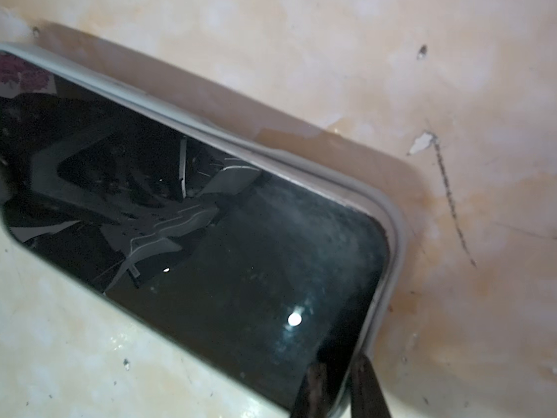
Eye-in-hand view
### How far is the spot at (498, 99) located from the spot at (127, 125) in mm? Leave out the unit.
103

### I want to know how far the spot at (498, 99) is from the camera. Give it in mm. Leave out the unit.
69

### How far into the scene is the spot at (440, 3), counting from the camera in mm? Leave out the unit.
71

### Does the camera see the spot at (489, 40) at a greater distance than the spot at (162, 156)? True or false?
False.

### Work out how far the spot at (127, 125) is from the camera's viewpoint. Give it in mm. Leave out the unit.
109

### For this image, determine the depth of the spot at (427, 192). Give it in mm. Leave out the unit.
82

### What distance separates the spot at (162, 156) from the spot at (489, 40) in mm? Leave out the unit.
93

